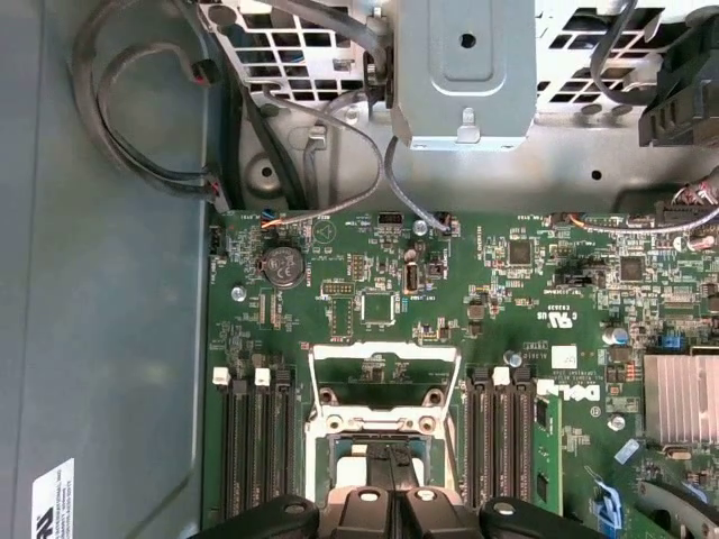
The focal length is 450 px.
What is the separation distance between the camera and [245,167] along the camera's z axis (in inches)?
10.02

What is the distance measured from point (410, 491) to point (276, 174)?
0.602ft

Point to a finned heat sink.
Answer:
(680,398)

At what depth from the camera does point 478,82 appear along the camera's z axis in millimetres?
153

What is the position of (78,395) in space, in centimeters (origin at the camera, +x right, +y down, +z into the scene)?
(-8.4, 3.6, 13.2)

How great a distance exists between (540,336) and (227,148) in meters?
0.199

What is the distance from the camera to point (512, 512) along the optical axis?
0.096 m

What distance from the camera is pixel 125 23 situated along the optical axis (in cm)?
14.9

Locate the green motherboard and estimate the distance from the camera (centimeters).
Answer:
(506, 304), 23.0 centimeters

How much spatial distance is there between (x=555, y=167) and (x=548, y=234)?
0.043 metres

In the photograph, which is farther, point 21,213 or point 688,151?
point 688,151

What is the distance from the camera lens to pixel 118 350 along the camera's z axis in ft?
0.504

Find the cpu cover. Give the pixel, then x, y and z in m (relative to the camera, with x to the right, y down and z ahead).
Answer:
(384, 350), at (0.013, 0.039, 0.227)

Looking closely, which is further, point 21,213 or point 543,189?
point 543,189

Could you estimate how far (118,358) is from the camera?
0.154 m

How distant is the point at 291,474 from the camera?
224 mm

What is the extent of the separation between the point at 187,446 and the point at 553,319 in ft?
0.636

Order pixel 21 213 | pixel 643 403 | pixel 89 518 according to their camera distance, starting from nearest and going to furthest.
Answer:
pixel 21 213
pixel 89 518
pixel 643 403

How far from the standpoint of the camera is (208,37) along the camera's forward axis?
209mm

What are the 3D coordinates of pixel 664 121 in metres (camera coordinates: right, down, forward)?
(0.123, -0.062, 0.177)
